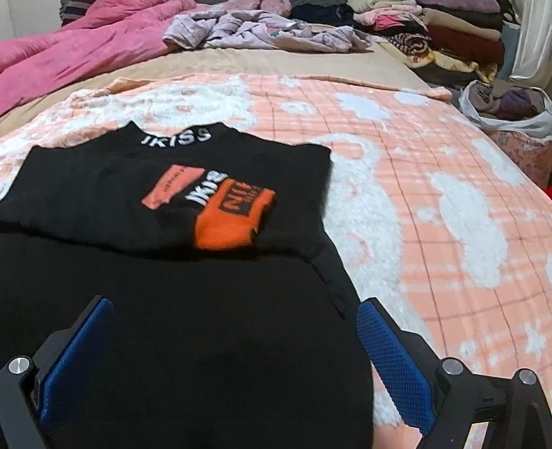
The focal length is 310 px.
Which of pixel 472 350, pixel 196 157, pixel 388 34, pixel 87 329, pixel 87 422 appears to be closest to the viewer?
pixel 87 329

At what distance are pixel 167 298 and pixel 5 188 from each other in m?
0.333

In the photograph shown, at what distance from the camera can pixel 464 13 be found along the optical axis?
1173mm

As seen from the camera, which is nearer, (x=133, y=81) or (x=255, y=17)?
(x=133, y=81)

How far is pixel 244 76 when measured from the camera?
25.06 inches

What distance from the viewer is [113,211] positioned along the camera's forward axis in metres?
0.265

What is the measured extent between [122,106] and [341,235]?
474 mm

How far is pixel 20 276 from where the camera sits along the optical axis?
0.203 meters

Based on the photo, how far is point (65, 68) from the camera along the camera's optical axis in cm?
70.3

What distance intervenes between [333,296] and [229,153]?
21.5 centimetres

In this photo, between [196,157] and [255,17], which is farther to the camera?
[255,17]

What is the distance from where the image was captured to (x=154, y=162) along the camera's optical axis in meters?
0.333

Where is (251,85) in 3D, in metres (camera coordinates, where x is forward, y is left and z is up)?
(0.592, 0.045, 0.287)

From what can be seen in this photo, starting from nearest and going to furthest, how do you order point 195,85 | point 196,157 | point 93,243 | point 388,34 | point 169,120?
point 93,243 → point 196,157 → point 169,120 → point 195,85 → point 388,34

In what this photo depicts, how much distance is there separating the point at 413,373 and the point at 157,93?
2.052 feet

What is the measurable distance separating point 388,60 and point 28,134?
41.19 inches

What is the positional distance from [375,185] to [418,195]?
5.2 cm

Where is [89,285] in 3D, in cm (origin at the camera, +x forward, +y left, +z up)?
(21.0, 14.6, -5.0)

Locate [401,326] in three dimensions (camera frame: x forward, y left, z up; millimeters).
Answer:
(207, -94, -74)

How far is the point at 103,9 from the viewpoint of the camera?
48.94 inches

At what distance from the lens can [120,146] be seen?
1.193 feet

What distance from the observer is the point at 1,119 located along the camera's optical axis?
56.0 cm

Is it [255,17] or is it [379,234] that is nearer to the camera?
[379,234]
